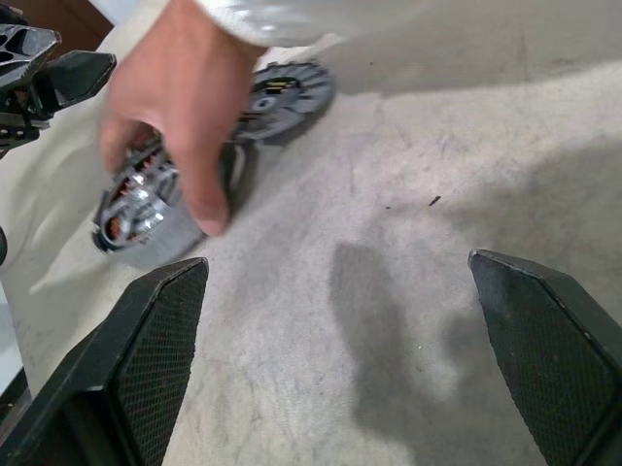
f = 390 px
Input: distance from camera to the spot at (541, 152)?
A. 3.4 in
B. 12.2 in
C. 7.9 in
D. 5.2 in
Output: D
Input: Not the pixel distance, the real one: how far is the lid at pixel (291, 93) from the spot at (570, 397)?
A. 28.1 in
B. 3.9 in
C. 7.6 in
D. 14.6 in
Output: C
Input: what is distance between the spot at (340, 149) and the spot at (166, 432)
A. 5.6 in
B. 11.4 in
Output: A
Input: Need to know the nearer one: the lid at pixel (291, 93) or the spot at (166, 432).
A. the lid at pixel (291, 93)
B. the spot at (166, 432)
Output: B
